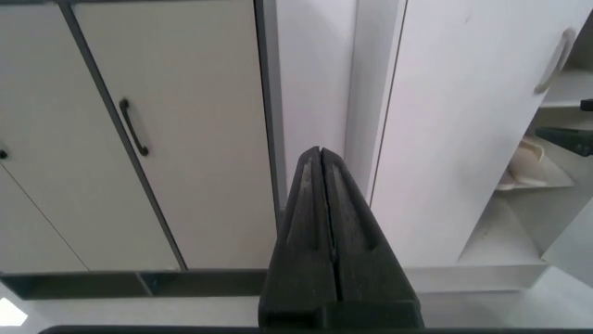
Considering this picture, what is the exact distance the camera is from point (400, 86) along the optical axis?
1.323ft

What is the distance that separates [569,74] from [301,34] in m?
0.53

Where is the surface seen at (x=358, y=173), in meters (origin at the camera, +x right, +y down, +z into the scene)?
(0.120, 0.005, 0.602)

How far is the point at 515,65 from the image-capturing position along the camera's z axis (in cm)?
39.4

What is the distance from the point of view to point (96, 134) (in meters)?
0.45

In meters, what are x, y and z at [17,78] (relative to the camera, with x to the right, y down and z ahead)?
(-0.365, -0.121, 0.394)

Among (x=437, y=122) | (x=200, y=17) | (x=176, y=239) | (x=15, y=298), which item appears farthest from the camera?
(x=15, y=298)

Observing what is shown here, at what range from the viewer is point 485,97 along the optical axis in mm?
421

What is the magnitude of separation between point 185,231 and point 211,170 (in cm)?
17.3

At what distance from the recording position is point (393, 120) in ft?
1.43

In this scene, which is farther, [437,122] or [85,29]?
[437,122]

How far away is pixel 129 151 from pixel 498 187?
0.67 metres

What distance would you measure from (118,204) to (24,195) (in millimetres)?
159

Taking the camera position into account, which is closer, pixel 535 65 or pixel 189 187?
pixel 535 65

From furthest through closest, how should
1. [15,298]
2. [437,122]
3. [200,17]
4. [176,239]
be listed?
1. [15,298]
2. [176,239]
3. [437,122]
4. [200,17]

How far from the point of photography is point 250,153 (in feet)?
1.53

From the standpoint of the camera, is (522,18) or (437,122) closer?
(522,18)

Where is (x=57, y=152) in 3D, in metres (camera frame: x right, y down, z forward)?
(-0.370, -0.029, 0.467)

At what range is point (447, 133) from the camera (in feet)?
1.50

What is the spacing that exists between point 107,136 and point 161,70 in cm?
14.6

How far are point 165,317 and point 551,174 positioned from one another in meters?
0.92

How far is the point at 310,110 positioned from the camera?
2.286 feet

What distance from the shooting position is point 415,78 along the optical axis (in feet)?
1.30
